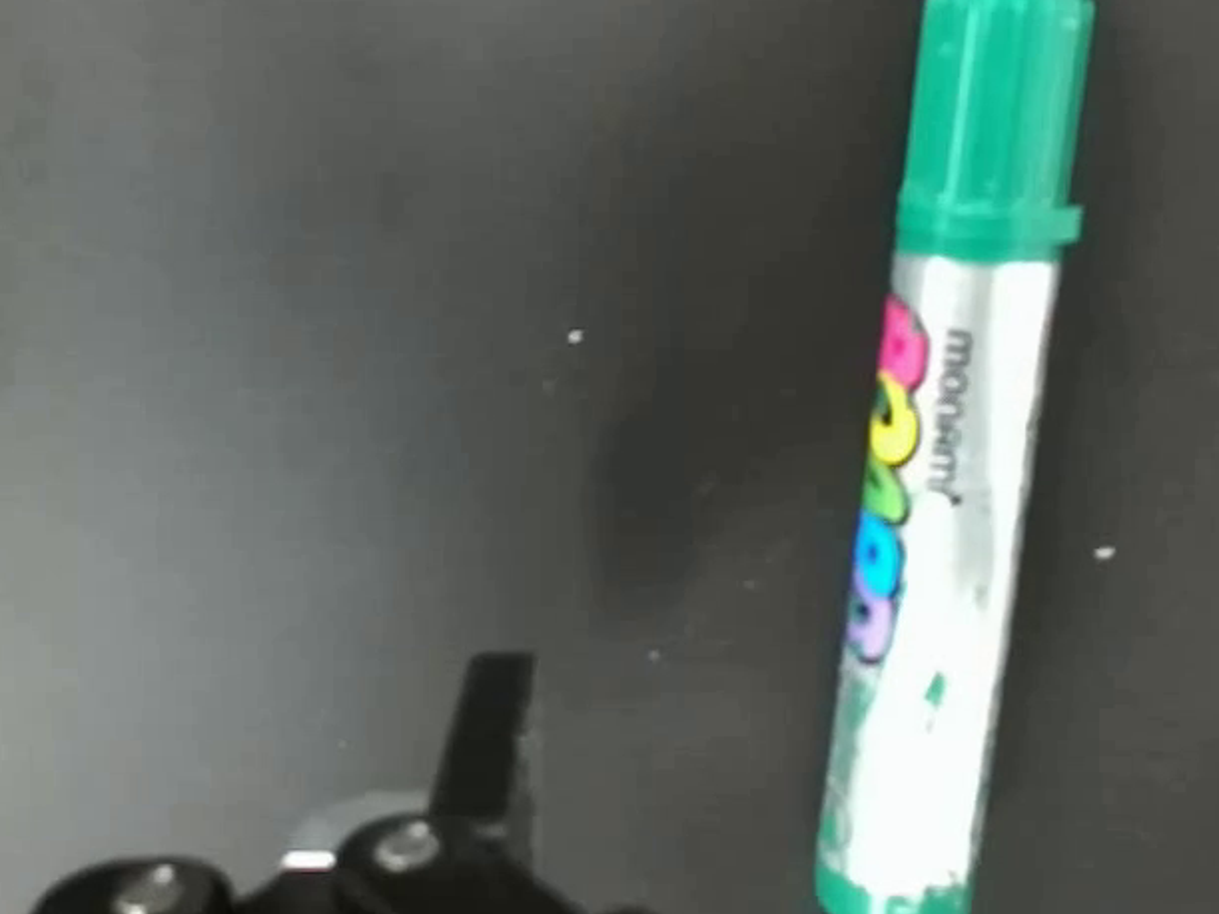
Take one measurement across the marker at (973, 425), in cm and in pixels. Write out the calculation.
Actual size ~ 1.7 cm
Edge pixels: (873, 413), (1035, 434)
Size in the image = sqrt((1035 - 873)**2 + (434 - 413)**2) = 163 px
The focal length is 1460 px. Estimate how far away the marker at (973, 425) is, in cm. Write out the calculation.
Depth = focal length * actual size / size in the image = 1460 * 1.7 / 163 = 15.2 cm
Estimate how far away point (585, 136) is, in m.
0.15
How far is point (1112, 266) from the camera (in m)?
0.16
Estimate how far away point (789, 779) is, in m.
0.19
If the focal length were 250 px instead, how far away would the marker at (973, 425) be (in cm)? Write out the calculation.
Depth = focal length * actual size / size in the image = 250 * 1.7 / 163 = 2.6 cm
